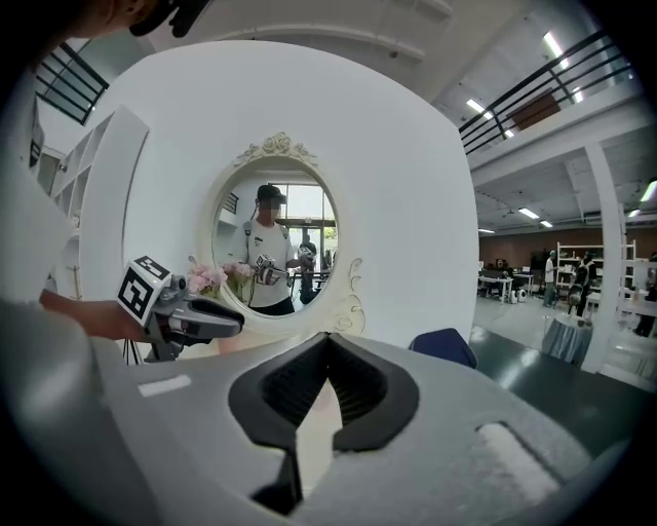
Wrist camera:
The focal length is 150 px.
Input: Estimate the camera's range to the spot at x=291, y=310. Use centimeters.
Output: 54.7 centimeters
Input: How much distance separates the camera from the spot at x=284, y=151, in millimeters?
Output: 465 millimeters
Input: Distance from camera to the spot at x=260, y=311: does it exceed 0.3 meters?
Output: yes
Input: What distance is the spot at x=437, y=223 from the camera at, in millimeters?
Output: 587 millimeters
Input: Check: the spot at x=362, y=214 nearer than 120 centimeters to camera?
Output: yes
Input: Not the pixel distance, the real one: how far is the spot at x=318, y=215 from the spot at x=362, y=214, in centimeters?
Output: 15.7 centimeters
